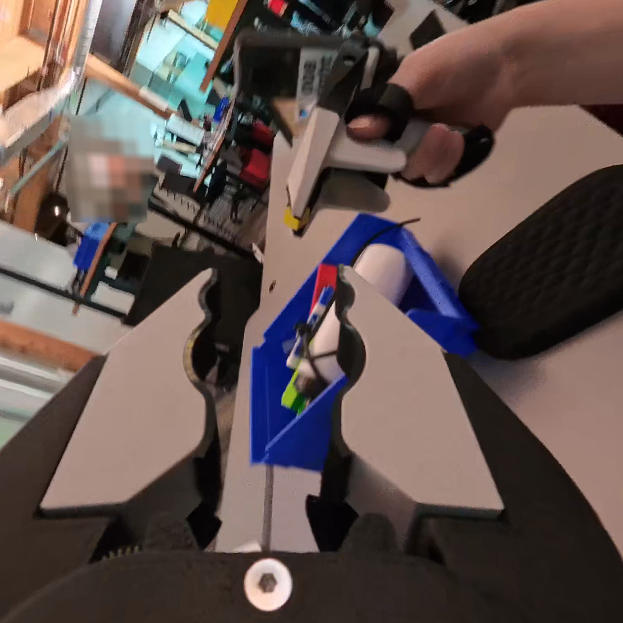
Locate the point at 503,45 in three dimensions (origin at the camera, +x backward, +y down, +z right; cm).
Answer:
(-26.0, -16.7, 11.8)

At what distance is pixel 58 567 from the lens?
0.053m

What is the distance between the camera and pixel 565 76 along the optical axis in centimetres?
27.0

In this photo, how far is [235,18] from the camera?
155.5 centimetres

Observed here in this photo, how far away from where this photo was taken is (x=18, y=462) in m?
0.066

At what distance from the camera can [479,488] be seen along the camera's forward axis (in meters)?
0.068

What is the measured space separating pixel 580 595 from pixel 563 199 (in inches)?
15.67

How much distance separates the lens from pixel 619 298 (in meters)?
0.315

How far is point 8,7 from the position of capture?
4429 millimetres

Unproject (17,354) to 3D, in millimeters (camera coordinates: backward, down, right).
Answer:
(-2710, 312, -2140)

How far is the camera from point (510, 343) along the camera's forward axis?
365 millimetres

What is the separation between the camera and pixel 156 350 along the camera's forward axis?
0.092m

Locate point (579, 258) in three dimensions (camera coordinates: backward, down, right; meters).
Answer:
(-0.342, -0.043, 0.214)
